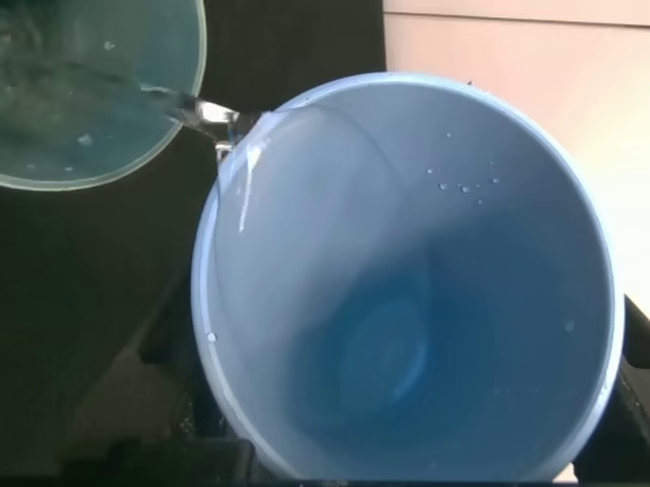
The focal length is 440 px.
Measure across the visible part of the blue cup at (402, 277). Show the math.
Real size ≈ 7.2 cm
Edge pixels: (192, 277), (615, 277)
Size in the image = 615 - 192 = 423 px
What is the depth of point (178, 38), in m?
0.12
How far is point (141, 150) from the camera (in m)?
0.11
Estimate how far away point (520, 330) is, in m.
0.10
